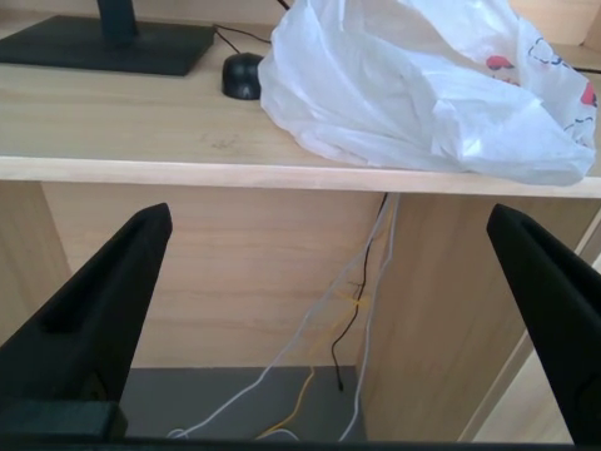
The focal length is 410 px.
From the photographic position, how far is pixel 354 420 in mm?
1003

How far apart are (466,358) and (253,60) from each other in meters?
0.476

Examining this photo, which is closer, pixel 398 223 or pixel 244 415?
pixel 398 223

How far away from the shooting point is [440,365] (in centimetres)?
64.6

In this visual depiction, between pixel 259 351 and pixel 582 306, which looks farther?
pixel 259 351

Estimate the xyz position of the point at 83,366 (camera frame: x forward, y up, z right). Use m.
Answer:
(0.076, -0.026, -0.041)

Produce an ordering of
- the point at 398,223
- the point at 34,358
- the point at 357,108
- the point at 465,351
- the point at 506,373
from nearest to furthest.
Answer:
the point at 34,358 → the point at 357,108 → the point at 506,373 → the point at 465,351 → the point at 398,223

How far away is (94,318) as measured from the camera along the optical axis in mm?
83

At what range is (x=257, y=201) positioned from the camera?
81.4 cm

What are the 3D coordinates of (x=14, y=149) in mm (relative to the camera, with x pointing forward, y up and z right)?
(298, 55, -209)

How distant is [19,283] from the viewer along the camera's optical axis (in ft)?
2.370

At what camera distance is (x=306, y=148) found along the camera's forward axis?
0.324m

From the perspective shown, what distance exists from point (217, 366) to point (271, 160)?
90.8 centimetres

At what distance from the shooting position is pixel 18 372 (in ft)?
0.228

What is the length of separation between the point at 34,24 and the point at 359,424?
3.314 feet

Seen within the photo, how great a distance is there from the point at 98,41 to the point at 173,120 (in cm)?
23.0

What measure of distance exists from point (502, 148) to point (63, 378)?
0.245m

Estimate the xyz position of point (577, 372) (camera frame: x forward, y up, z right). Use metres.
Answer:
(0.088, -0.032, 0.060)

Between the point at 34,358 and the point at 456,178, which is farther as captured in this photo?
the point at 456,178

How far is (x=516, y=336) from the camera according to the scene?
466 millimetres

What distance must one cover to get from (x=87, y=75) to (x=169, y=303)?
0.641 meters

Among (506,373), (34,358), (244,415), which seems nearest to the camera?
(34,358)

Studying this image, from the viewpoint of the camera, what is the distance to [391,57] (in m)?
0.253
